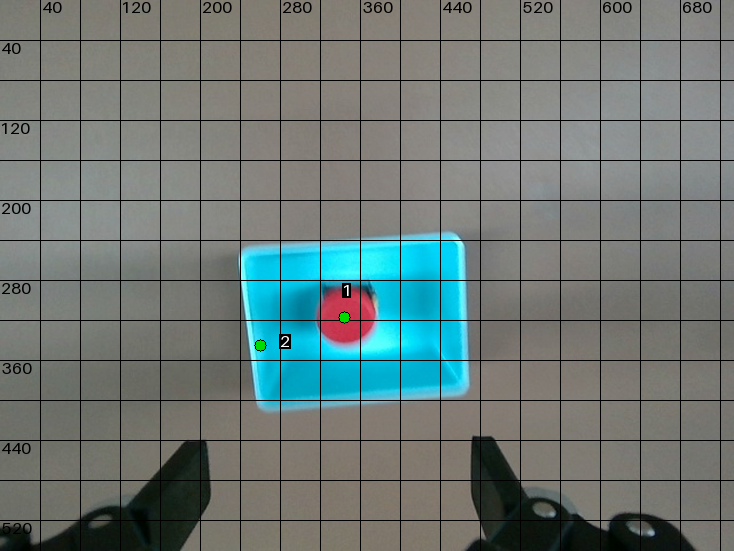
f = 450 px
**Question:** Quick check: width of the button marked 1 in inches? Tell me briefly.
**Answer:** 1.4 in or so.

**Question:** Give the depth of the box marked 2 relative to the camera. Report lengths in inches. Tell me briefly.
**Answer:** The box marked 2 sits about 11.8 in away.

